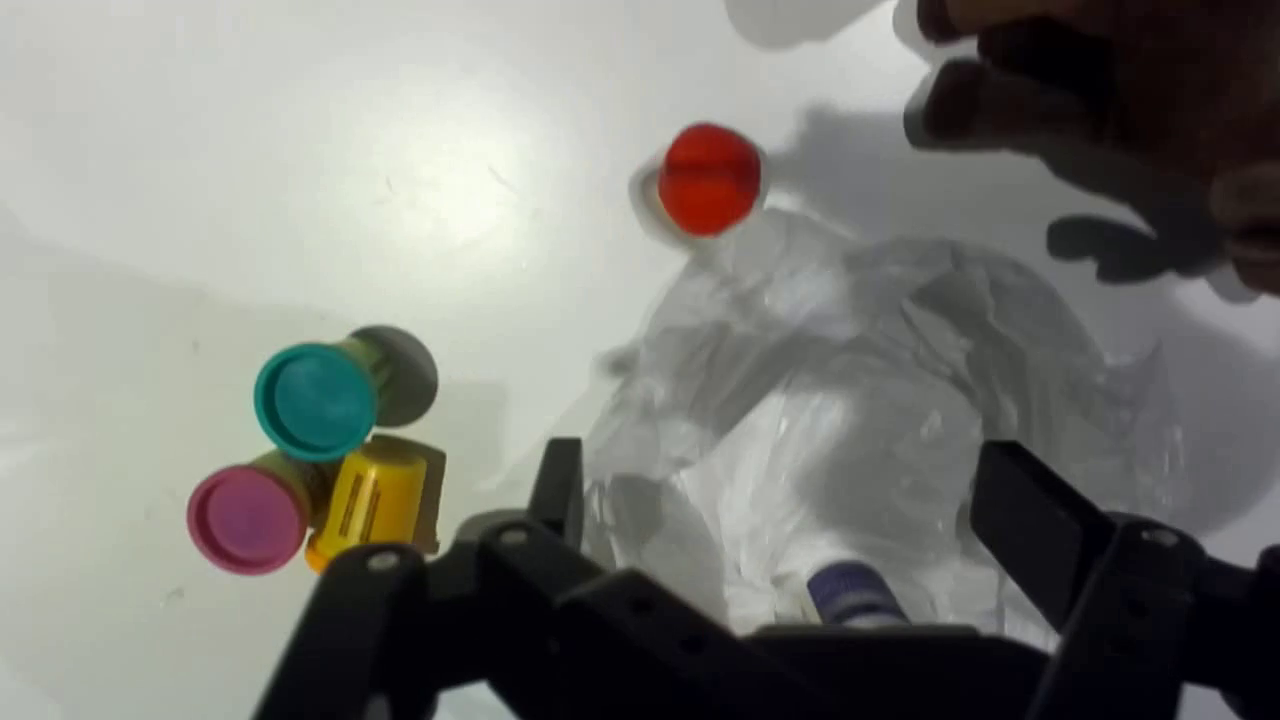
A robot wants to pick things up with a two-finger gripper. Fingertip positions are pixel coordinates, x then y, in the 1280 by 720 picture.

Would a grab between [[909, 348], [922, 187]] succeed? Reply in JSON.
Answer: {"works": true}

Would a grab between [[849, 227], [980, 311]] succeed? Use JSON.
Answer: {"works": false, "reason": "slips"}

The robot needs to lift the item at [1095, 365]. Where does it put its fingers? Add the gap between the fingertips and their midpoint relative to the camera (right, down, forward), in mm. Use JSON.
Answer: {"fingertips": [[828, 378], [871, 199]], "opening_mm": 80, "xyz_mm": [90, -32, 321]}

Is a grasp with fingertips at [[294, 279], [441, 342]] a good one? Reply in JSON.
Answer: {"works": false, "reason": "slips"}

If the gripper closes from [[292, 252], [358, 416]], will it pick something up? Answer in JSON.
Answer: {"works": false, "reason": "finger_hits_object"}

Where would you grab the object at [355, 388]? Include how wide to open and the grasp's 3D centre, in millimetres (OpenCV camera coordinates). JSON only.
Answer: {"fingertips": [[291, 320], [390, 448]], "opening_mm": 73, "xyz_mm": [-140, 10, 341]}

